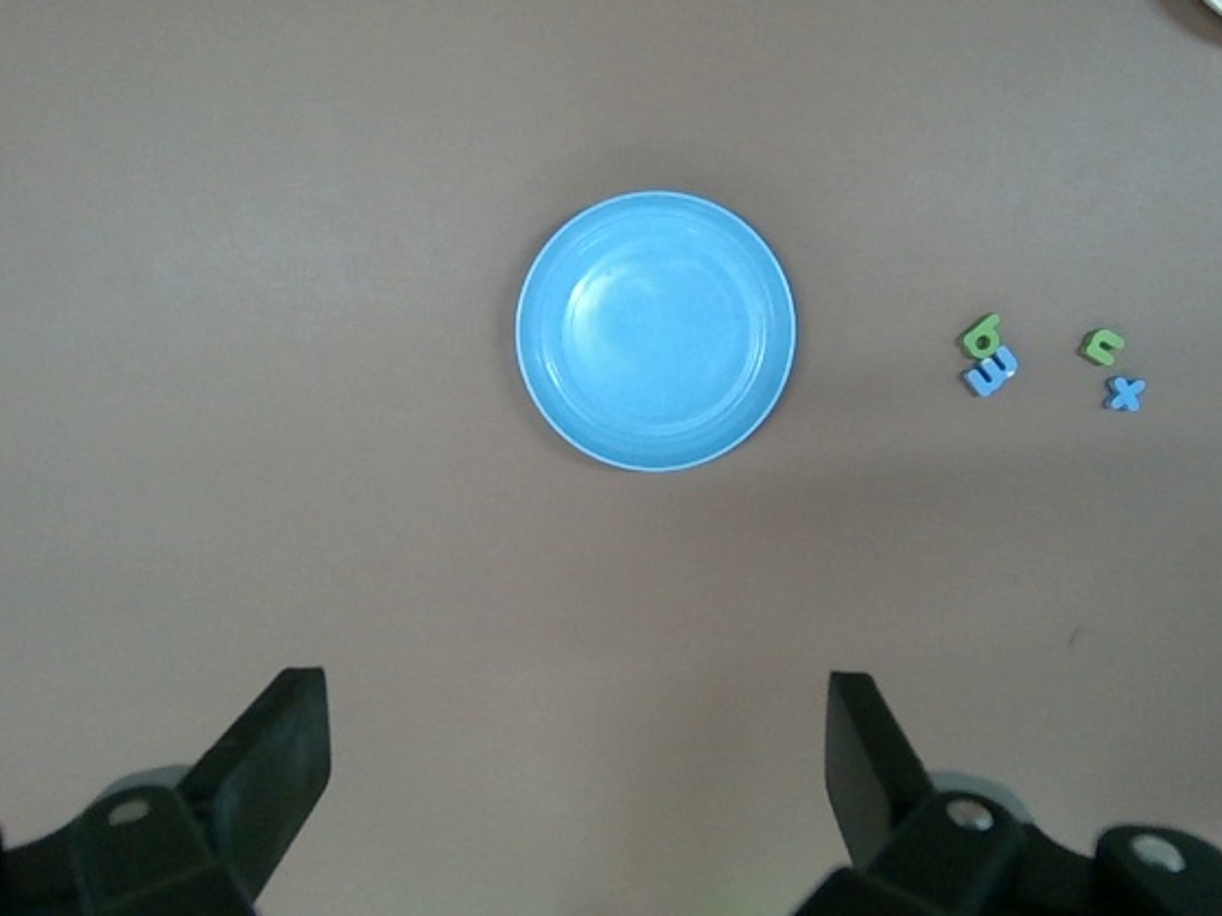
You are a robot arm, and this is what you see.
Edge to edge, how wide is the blue plate?
Options: 20 centimetres | 36 centimetres
20 centimetres
